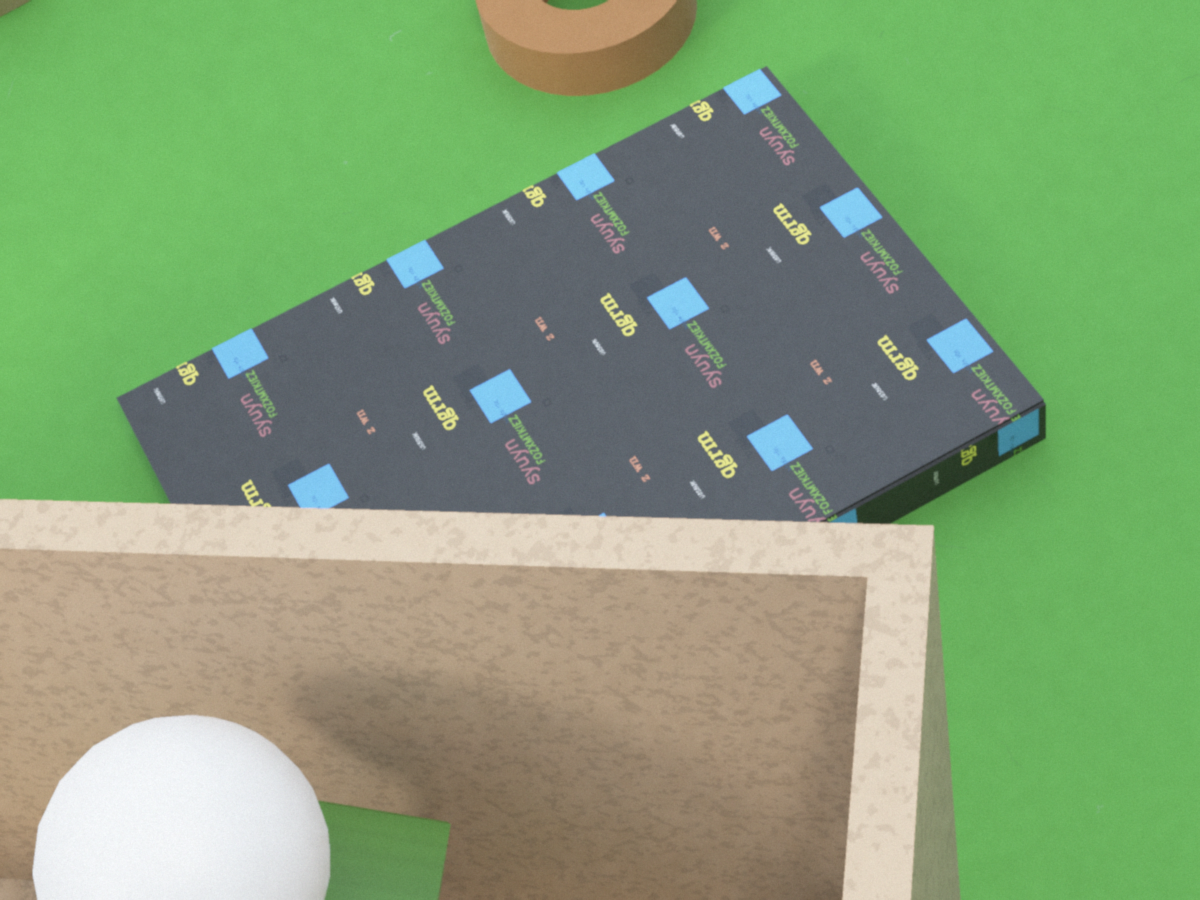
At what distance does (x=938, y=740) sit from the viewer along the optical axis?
0.462 m

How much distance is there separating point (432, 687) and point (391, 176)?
10.85 inches

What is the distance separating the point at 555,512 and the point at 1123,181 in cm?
19.4

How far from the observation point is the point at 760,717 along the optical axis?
47.8 centimetres

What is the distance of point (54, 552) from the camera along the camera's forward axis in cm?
45.8

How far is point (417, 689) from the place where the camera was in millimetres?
488

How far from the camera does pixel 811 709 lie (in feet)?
1.551

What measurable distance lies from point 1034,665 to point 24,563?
0.263m

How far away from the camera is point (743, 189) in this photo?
680 millimetres

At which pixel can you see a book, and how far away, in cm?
[618, 352], 65.4 cm

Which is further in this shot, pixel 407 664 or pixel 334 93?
pixel 334 93

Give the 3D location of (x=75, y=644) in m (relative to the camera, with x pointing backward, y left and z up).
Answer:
(-0.491, 0.108, -0.040)

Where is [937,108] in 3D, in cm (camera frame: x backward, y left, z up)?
(-70.8, -10.0, 10.2)

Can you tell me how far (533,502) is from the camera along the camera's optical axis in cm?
63.1

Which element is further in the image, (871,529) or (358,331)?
(358,331)

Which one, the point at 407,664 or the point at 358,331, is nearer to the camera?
the point at 407,664

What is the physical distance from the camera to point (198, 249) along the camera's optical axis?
28.42 inches

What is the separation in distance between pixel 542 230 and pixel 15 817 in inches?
8.84
